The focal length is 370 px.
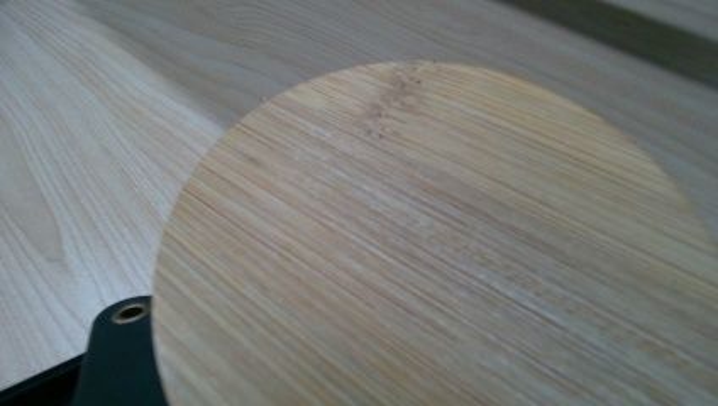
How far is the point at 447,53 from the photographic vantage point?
12.08 inches

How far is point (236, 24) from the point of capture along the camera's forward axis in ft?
1.016

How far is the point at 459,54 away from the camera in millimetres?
306
